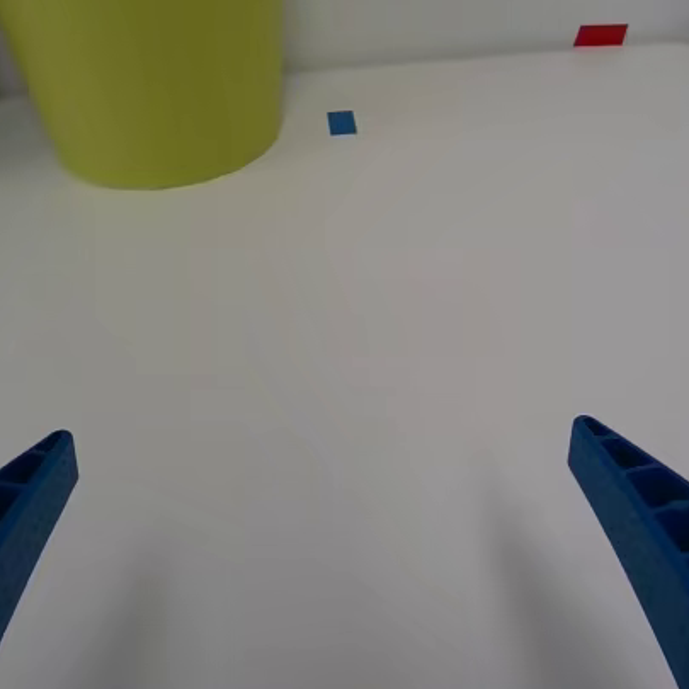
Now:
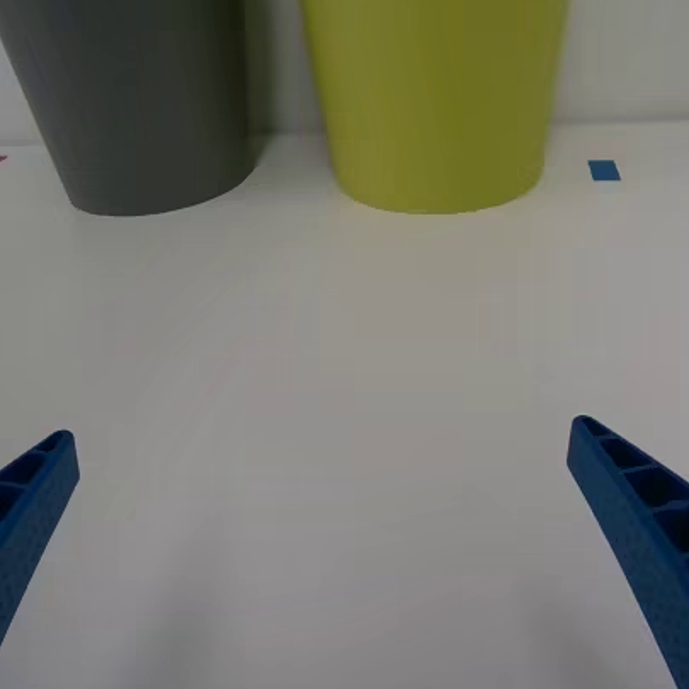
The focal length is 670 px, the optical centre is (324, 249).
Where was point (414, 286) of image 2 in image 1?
[140, 280]
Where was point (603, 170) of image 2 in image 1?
[340, 123]
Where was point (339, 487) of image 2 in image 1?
hidden
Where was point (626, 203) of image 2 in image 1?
[362, 157]
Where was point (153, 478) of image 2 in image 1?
out of view
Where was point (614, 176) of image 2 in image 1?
[352, 128]
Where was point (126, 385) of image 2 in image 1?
out of view
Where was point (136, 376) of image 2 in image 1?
out of view
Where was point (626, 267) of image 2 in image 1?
[358, 232]
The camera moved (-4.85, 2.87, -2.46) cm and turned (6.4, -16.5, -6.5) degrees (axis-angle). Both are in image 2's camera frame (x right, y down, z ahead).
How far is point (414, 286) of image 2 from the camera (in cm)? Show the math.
Same point in image 1: (140, 280)
Lens distortion: small
Without the rotation = (140, 280) rotated by (-6.4, 16.5, 6.5) degrees = (330, 344)
Shift in x = 330 - 414 = -84 px
Pixels from centre = 330 - 324 = 6 px
Depth = (focal length * move right - pixels from centre * move ahead) / shift = (670 * (-4.85) - 6 * (-2.46)) / (-84) = (-3249.5 - (-14.76)) / (-84) = -3234.74 / (-84) = 38.5 cm
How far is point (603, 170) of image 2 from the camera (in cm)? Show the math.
Same point in image 1: (340, 123)
Lens distortion: small
Without the rotation = (340, 123) rotated by (-6.4, 16.5, 6.5) degrees = (549, 209)
Shift in x = 549 - 603 = -54 px
Pixels from centre = 549 - 324 = 225 px
Depth = (focal length * move right - pixels from centre * move ahead) / shift = (670 * (-4.85) - 225 * (-2.46)) / (-54) = (-3249.5 - (-553.5)) / (-54) = -2696 / (-54) = 49.9 cm
